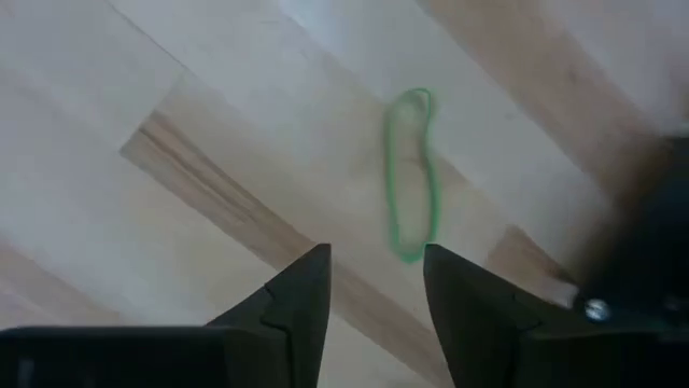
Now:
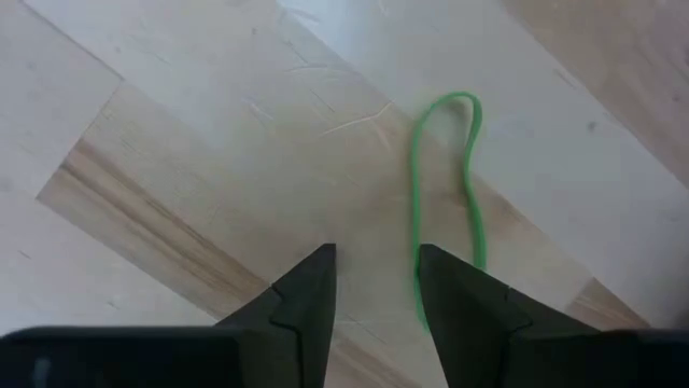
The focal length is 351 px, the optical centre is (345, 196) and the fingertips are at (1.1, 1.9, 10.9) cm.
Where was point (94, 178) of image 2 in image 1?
[162, 139]
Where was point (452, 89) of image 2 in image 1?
[414, 86]
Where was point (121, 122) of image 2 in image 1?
[184, 100]
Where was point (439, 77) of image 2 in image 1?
[405, 77]
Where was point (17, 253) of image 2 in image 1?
[104, 194]
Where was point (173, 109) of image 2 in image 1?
[222, 92]
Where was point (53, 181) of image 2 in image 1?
[132, 140]
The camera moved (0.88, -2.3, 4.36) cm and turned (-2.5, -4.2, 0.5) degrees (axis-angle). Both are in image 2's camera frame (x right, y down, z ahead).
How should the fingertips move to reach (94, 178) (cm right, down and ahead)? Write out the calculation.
Match in image 1: (162, 139)
Lens distortion: small
With the camera's turn undone = (162, 139) rotated by (2.5, 4.2, -0.5) degrees = (192, 127)
Disparity in x = 192 - 94 = 98 px
Pixels from centre = 192 - 345 = -153 px
Depth = (focal length * move right - pixels from centre * move ahead) / disparity = (351 * 0.88 - (-153) * 4.36) / 98 = (308.88 - (-667.08)) / 98 = 975.96 / 98 = 10.0 cm
Right of the camera = (x - centre x) * depth / focal length = (94 - 345) * 10.0 / 351 = -7.2 cm
Down from the camera = (y - centre y) * depth / focal length = (178 - 196) * 10.0 / 351 = -0.5 cm
From the fingertips = (right, down, depth) - fingertips = (-7.2, -0.5, 10.0) - (1.1, 1.9, 10.9) = (-8.3, -2.4, -0.9) cm
Between the fingers? no
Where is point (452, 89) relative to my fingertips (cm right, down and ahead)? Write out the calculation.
Match in image 1: (414, 86)
Lens distortion: small
With the camera's turn undone = (414, 86) rotated by (2.5, 4.2, -0.5) degrees = (441, 66)
Disparity in y = 66 - 89 = -23 px
Pixels from centre = 66 - 196 = -130 px
Depth = (focal length * move down - pixels from centre * move ahead) / disparity = (351 * (-2.3) - (-130) * 4.36) / (-23) = (-807.3 - (-566.8)) / (-23) = -240.5 / (-23) = 10.5 cm
Right of the camera = (x - centre x) * depth / focal length = (452 - 345) * 10.5 / 351 = 3.2 cm
Down from the camera = (y - centre y) * depth / focal length = (89 - 196) * 10.5 / 351 = -3.2 cm
From the fingertips = (right, down, depth) - fingertips = (3.2, -3.2, 10.5) - (1.1, 1.9, 10.9) = (2.1, -5.1, -0.4) cm
Between the fingers? no
